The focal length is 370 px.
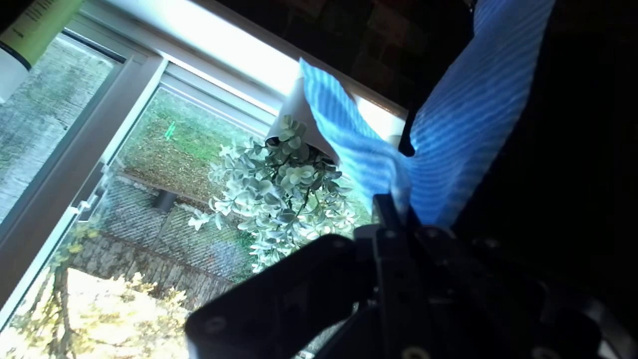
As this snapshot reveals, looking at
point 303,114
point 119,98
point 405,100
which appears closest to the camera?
point 303,114

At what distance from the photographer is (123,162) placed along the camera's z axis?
483 millimetres

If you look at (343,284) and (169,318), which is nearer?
(343,284)

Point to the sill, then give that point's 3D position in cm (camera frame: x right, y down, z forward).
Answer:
(234, 47), at (-10.9, -16.6, 45.4)

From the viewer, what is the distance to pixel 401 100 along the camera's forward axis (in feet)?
1.673

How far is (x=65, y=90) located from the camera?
1.619 feet

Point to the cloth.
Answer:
(463,124)

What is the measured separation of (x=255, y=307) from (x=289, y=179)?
277 millimetres

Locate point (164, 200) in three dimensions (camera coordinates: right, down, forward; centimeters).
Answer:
(-21.2, 2.7, 49.1)

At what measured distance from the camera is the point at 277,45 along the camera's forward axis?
0.436m

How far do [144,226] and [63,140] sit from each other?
146mm

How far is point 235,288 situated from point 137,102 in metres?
0.449

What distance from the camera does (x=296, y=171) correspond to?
353mm

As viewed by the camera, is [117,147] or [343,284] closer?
[343,284]

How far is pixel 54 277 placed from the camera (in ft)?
1.421

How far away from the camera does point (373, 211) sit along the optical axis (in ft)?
0.530

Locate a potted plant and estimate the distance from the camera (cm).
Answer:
(284,184), 36.9 cm

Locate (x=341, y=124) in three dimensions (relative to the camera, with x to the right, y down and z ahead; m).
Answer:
(0.010, -0.028, 0.183)

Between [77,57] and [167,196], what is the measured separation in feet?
0.764

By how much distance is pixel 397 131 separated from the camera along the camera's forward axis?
1.641ft
